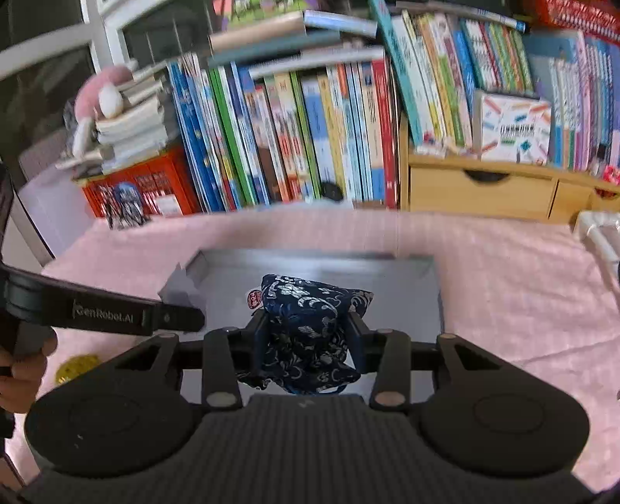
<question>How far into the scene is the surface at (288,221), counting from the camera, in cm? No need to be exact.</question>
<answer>45 cm</answer>
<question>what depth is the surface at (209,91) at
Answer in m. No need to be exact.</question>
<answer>0.39 m</answer>
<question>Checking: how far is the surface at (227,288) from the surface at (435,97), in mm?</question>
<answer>403 mm</answer>
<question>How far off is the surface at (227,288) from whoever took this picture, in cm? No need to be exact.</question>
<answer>35 cm</answer>
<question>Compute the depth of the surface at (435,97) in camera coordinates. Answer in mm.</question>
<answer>364 mm</answer>
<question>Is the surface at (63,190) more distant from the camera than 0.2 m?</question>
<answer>yep</answer>
